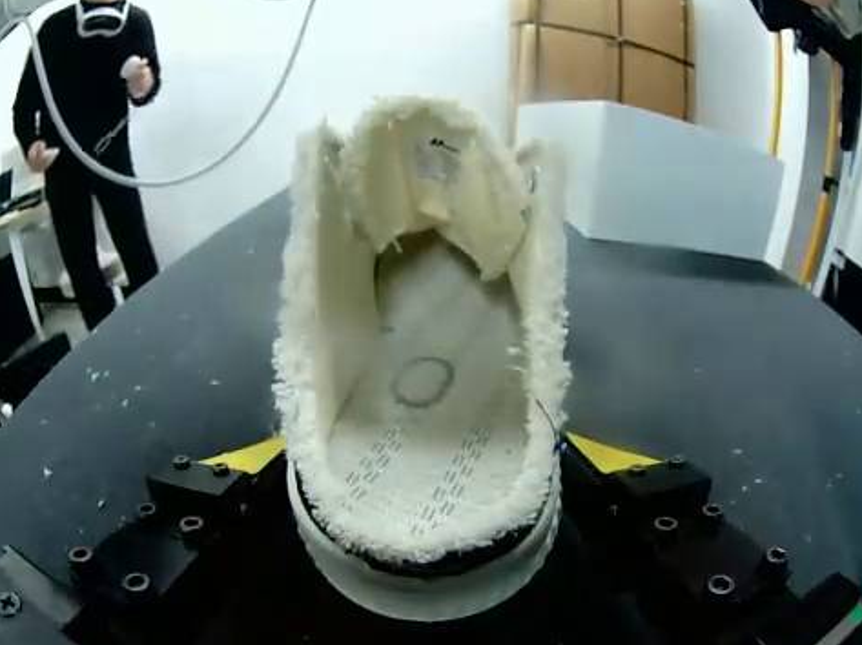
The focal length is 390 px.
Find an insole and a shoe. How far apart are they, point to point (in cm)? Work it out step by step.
Insole: pixel (425, 447), depth ≈ 11.6 cm
Shoe: pixel (421, 374), depth ≈ 15.0 cm
Difference across the image ≈ 1.8 cm
Depth difference = 15.0 - 11.6 = 3.4 cm
Total distance = sqrt(difference across the image^2 + depth difference^2) = sqrt(1.8^2 + 3.4^2) = 3.8 cm
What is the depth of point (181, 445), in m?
0.12
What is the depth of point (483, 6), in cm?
118.1
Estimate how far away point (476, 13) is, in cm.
119.5
